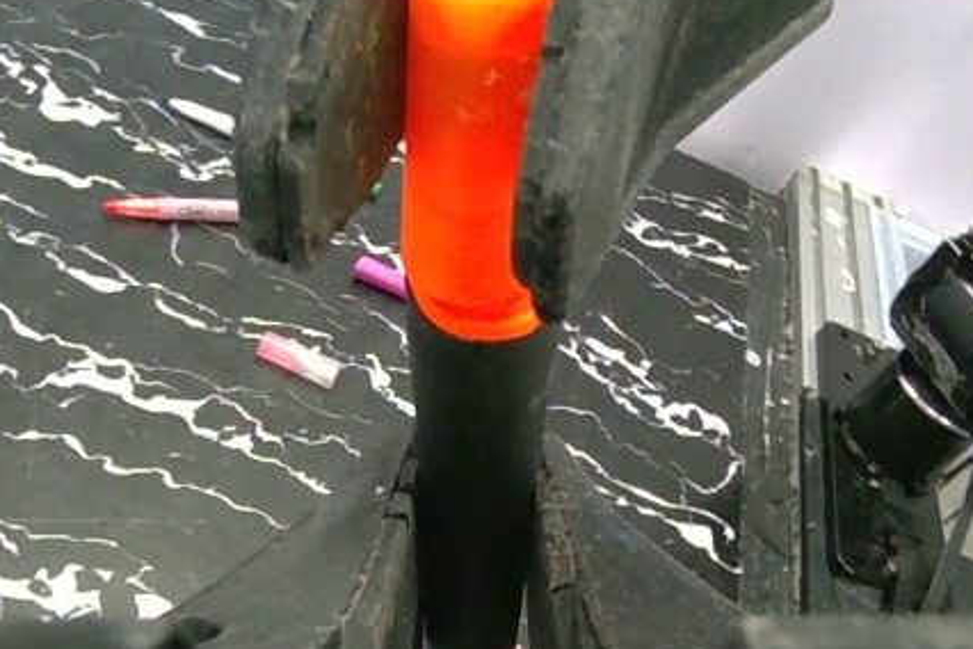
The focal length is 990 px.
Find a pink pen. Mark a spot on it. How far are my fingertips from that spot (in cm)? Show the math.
Where the fingertips would meet: at (475, 443), depth ~ 14.9 cm
Pink pen: at (277, 350), depth ~ 46.7 cm
Forward = object depth - fingertip depth = 46.7 - 14.9 = 31.8 cm
Right of the fingertips ~ -9.9 cm
Down from the fingertips ~ -0.5 cm
Total distance = sqrt(forward**2 + right**2 + down**2) = sqrt(31.8**2 + (-9.9)**2 + (-0.5)**2) = 33.3 cm
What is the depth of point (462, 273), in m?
0.10
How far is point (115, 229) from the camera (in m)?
0.49
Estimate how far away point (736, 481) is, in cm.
52.6
